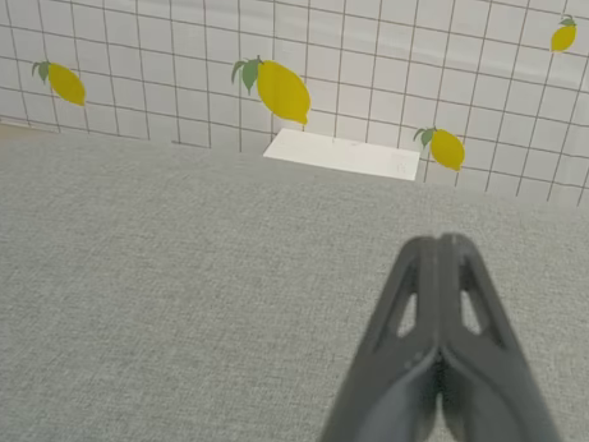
Q: Depth reading at the surface at (x=364, y=109) in centimeters? Round it. Use a full sentence.
A: From the viewpoint of this photo, the surface at (x=364, y=109) is 91 cm away.
Q: How far does the surface at (x=184, y=378) lie from the point of view of this shot in centimeters? Round it. Use a full sentence.
A: Seen from the camera, the surface at (x=184, y=378) lies at a depth of 27 cm.
Q: I need to know which of the surface at (x=4, y=351) and the surface at (x=151, y=212) is farther from the camera. Use a full sentence.
A: Out of the surface at (x=4, y=351) and the surface at (x=151, y=212), the one further from the camera is the surface at (x=151, y=212).
Q: the depth at the surface at (x=429, y=54) in centimeters? Round it. Use a full sentence.
A: The picture puts the surface at (x=429, y=54) at a depth of 84 cm.
